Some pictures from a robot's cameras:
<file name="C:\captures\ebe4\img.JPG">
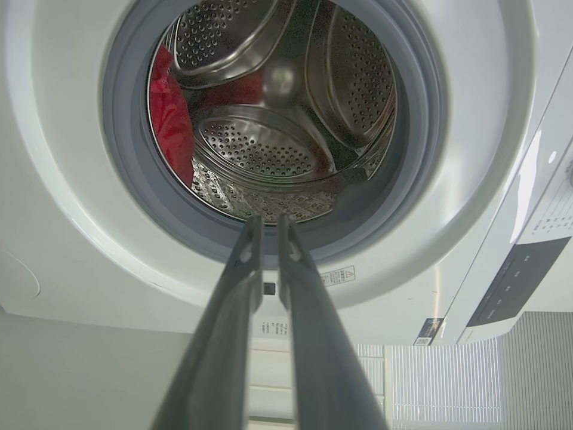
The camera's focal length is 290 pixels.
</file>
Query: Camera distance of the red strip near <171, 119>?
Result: 49.2 cm.
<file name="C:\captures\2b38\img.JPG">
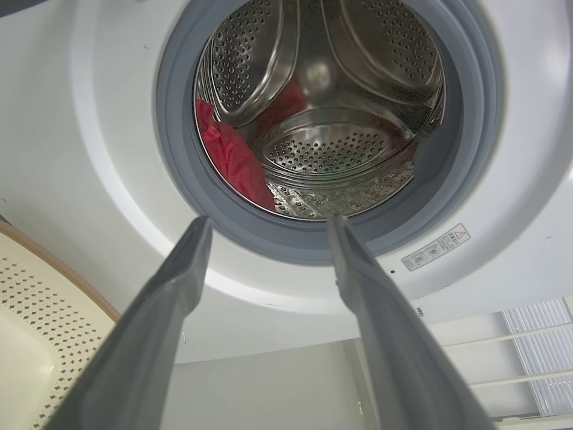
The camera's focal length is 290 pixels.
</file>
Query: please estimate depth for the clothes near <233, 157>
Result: 54.5 cm.
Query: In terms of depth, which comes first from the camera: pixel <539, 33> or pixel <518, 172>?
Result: Pixel <539, 33>.
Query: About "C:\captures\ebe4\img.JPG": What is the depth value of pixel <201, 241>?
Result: 38.2 cm.
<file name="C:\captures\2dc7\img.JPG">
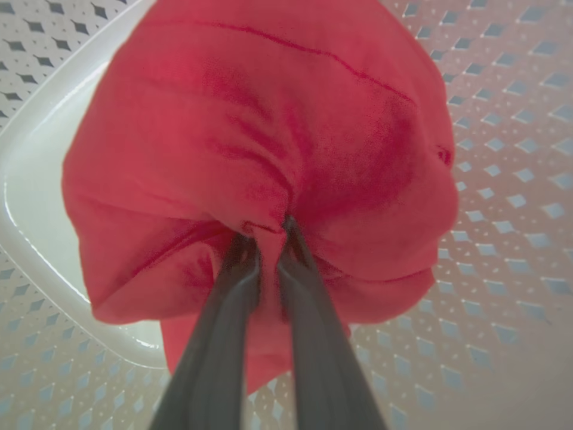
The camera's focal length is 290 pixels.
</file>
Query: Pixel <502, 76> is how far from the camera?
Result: 13.8 cm.
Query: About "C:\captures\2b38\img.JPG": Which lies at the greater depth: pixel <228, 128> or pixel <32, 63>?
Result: Pixel <228, 128>.
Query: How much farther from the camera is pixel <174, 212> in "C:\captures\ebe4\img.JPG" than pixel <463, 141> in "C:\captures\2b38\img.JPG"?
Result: 8.0 cm.
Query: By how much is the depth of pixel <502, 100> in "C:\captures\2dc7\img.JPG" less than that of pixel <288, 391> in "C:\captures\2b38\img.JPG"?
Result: 84.3 cm.
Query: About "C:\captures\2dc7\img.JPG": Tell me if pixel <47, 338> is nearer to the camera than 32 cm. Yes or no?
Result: Yes.
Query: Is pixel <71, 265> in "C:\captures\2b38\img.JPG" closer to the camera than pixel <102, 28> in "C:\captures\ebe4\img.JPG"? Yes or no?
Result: No.
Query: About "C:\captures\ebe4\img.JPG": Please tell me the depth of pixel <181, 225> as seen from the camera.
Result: 36.9 cm.
